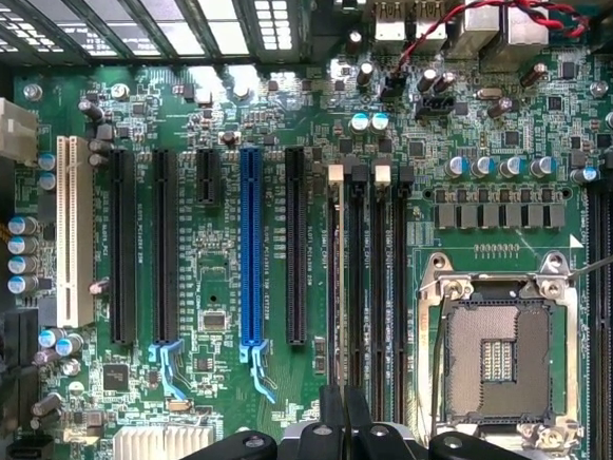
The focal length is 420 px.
sensor-to-open processor socket at x=500, y=355 distance (millimeters): 194
depth to the white end clips at x=337, y=173 (millimeters): 180
camera range to point x=324, y=226 (millimeters): 198
camera range to point x=485, y=302 (millimeters): 195
